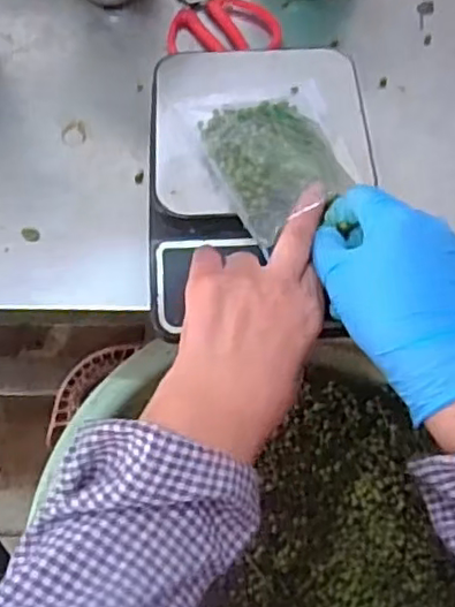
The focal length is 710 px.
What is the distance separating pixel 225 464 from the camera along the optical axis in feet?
1.05

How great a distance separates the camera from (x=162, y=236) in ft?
1.55

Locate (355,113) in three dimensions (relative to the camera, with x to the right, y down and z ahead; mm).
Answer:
(89, -133, 489)

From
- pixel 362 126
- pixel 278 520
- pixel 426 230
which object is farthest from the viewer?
pixel 278 520

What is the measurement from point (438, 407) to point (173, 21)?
1.357 feet

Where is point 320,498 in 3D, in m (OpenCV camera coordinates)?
(0.071, 0.147, 0.563)

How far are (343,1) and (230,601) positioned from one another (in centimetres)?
49.6

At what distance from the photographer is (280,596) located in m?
0.53

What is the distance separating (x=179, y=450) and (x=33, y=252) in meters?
0.25

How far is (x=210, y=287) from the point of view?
1.229 feet

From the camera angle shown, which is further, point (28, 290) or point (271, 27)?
point (271, 27)

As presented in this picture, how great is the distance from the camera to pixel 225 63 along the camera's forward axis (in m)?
0.51

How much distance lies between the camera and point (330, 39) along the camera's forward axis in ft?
1.94

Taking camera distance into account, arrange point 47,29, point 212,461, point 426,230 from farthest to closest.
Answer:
point 47,29 > point 426,230 > point 212,461

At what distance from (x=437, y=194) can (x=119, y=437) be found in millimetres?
321

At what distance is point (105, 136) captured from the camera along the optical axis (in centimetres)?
54.7

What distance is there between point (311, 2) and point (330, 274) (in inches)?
13.56

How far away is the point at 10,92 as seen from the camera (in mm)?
573

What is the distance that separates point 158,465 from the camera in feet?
1.01

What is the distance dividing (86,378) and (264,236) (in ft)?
0.80

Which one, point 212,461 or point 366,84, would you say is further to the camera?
point 366,84

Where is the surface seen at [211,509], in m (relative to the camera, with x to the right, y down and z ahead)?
(-0.007, 0.090, 0.327)

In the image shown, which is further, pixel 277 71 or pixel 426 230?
pixel 277 71
